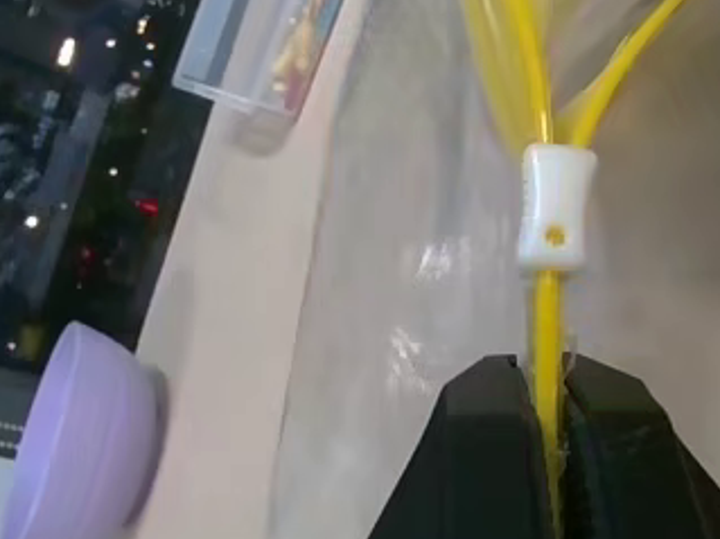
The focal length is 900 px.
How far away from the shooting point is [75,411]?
0.455 metres

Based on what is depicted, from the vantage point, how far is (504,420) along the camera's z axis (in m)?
0.076

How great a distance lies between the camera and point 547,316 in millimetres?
87

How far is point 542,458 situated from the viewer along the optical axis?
73 mm

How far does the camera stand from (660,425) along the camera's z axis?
0.244 feet

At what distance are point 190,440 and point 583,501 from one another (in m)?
0.403

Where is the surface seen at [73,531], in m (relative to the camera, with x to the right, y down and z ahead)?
(-0.147, 0.135, 0.466)

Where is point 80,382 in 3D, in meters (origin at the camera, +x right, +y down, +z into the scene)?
(-0.141, 0.058, 0.466)

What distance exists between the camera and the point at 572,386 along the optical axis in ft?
0.273

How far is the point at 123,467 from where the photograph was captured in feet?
1.498

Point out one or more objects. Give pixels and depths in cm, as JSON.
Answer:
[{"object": "small white slider", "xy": [556, 201], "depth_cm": 8.8}]

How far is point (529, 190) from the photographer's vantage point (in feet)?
0.294
